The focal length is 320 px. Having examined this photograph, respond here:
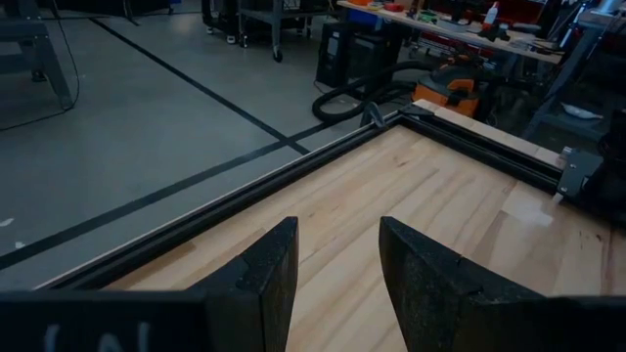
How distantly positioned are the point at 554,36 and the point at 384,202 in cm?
255.6

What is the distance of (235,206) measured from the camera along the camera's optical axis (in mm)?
406

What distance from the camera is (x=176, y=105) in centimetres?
250.8

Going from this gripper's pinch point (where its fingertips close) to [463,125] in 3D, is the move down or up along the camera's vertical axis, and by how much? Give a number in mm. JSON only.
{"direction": "up", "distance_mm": 136}

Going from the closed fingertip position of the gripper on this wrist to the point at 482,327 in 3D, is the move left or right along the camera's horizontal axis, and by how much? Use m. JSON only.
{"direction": "right", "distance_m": 0.018}

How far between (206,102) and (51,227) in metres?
1.517

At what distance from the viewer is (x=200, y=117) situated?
239.4cm

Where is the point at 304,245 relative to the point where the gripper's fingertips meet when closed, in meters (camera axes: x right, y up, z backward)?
(-0.023, -0.061, -0.272)

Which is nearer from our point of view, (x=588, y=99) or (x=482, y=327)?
(x=482, y=327)

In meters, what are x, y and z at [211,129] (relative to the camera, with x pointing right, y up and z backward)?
(-0.744, 0.361, -2.281)

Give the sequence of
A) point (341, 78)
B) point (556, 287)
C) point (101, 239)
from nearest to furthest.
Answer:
point (556, 287) < point (101, 239) < point (341, 78)

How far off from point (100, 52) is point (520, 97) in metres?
3.910

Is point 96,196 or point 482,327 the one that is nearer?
point 482,327

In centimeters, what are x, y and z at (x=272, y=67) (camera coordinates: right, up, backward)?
(-46.8, 122.5, -347.2)

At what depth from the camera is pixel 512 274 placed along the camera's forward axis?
385 millimetres

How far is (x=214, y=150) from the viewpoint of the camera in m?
2.072

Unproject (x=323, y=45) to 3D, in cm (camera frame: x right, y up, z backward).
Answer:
(8.1, 132.8, -313.0)

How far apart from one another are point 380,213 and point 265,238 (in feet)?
1.231

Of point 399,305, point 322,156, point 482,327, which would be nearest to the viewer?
point 482,327

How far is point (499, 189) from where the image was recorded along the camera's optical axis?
528 mm

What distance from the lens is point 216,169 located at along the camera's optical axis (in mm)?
1897

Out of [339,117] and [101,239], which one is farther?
[339,117]

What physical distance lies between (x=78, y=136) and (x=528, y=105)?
3421 millimetres

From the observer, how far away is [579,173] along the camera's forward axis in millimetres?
544

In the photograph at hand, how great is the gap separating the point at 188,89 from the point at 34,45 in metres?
1.021

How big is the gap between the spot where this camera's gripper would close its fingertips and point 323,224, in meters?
0.307

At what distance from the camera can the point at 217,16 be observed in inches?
170.78
